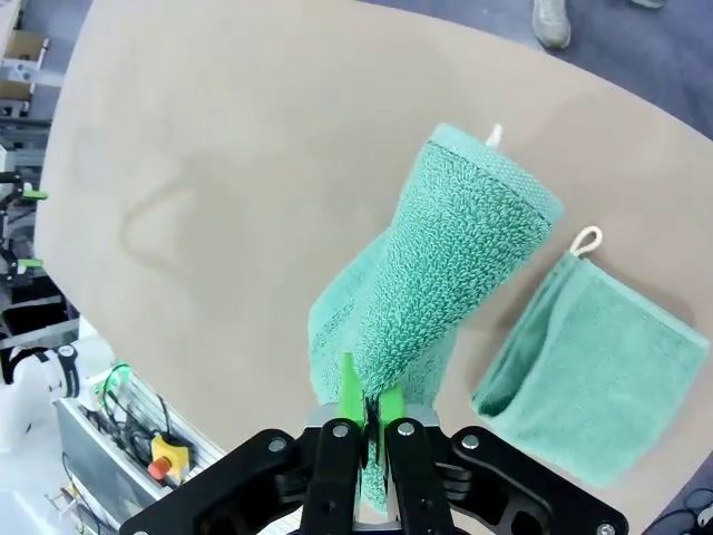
Looking at the surface at (159, 55) and the flat towel at pixel (592, 378), the one further back is the surface at (159, 55).
The distance between the lens and the surface at (192, 97) is 18 in.
The distance from the camera to the surface at (118, 309) is 23 in.
